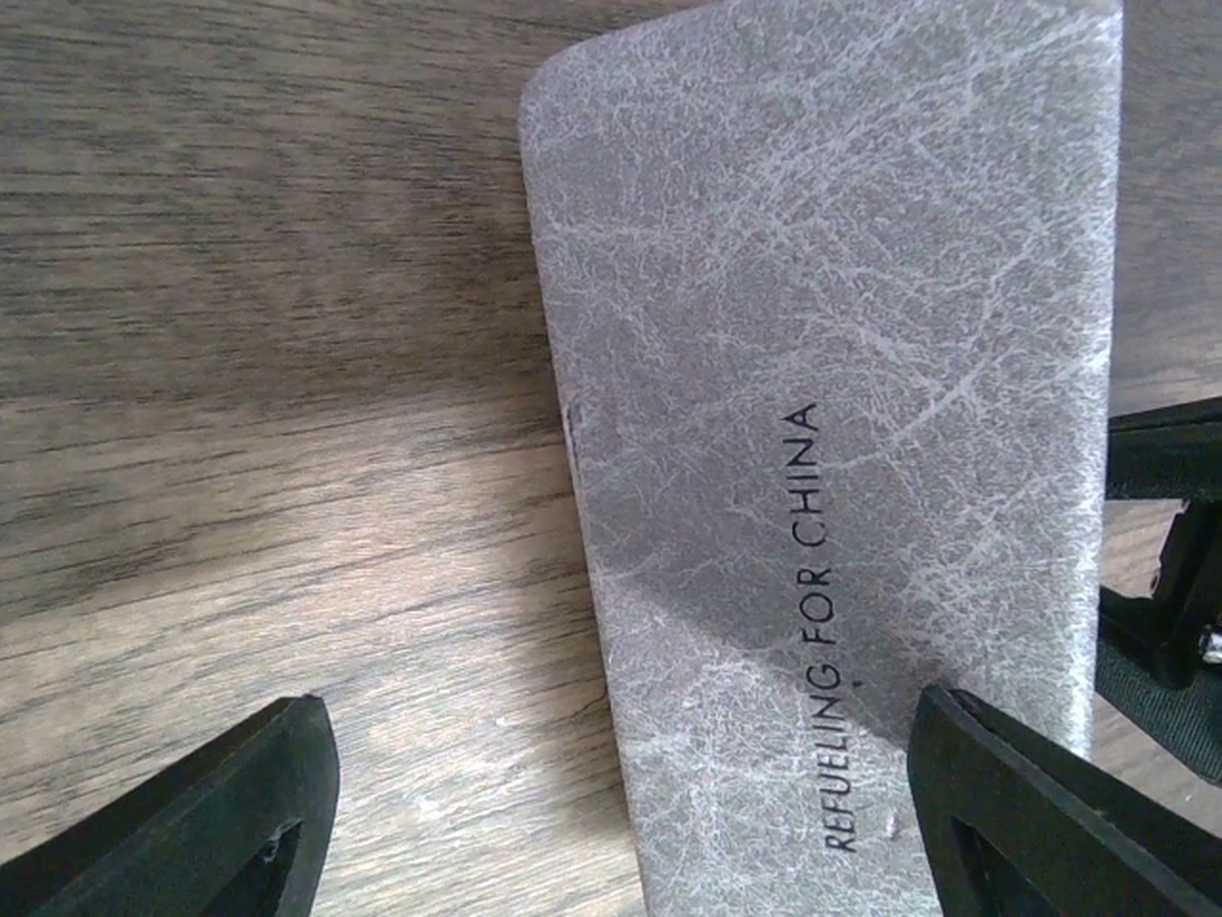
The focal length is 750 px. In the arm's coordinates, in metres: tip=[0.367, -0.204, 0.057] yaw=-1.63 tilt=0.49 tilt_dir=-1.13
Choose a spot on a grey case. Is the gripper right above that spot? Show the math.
Grey case: at (821, 218)
Where the gripper would land: (509, 605)
Gap right in the picture: about 0.025 m
Gap up in the picture: about 0.064 m
Picture right, in the arm's axes = (cos(yaw), sin(yaw)) = (cos(-1.63), sin(-1.63)) = (-0.059, -0.998)
Picture up, in the arm's axes = (-sin(yaw), cos(yaw)) = (0.998, -0.059)
Move = gap right * picture right + gap up * picture up = 0.025 * (-0.059, -0.998) + 0.064 * (0.998, -0.059) = (0.062, -0.029) m
Goal = tip + move = (0.367, -0.204) + (0.062, -0.029) = (0.429, -0.233) m
Length of the move = sqrt(0.062^2 + (-0.029)^2) = 0.068 m
Lined up (within 0.02 m)? 0.068 >= 0.02, so no
